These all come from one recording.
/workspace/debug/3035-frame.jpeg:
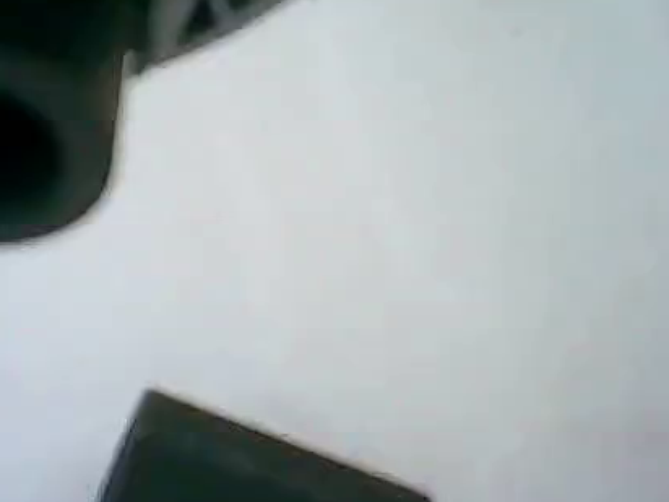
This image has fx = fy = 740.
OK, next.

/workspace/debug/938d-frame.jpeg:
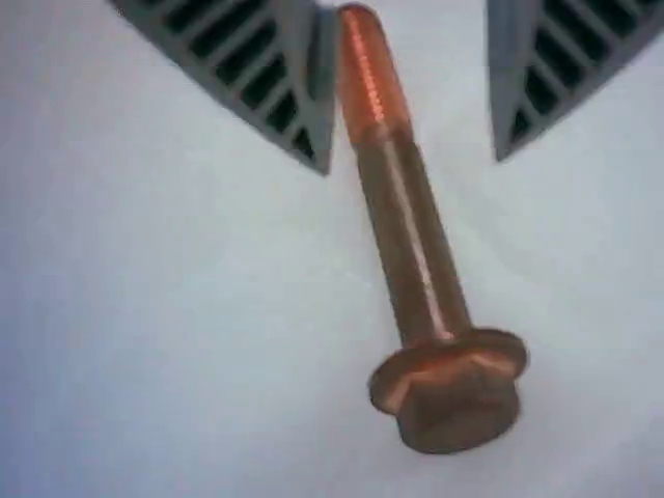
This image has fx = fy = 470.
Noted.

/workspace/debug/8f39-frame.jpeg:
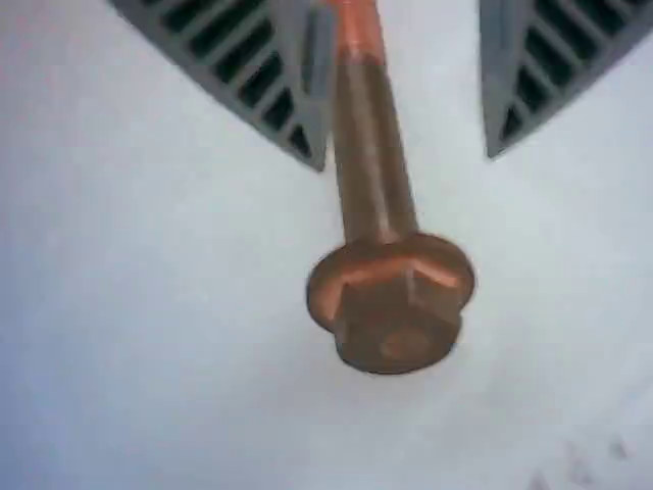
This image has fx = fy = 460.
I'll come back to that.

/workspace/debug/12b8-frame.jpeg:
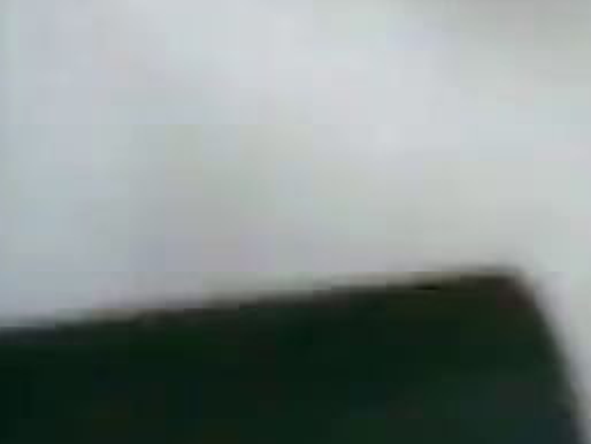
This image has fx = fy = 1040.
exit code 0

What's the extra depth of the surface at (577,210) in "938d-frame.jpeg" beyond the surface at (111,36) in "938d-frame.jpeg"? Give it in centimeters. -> 2.5 cm.
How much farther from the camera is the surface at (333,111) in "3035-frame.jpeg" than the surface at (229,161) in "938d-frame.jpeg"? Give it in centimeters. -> 5.4 cm.
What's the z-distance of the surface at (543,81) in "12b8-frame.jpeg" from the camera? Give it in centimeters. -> 15.0 cm.
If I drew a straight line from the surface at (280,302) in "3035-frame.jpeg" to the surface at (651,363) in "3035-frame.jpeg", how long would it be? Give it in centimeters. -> 11.3 cm.
